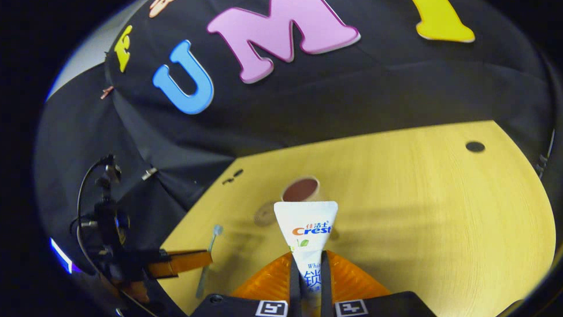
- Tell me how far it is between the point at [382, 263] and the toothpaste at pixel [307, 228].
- 20.0 cm
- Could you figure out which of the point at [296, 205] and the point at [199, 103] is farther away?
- the point at [199, 103]
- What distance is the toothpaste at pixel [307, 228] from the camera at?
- 11.8 cm
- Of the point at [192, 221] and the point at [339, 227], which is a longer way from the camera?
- the point at [192, 221]
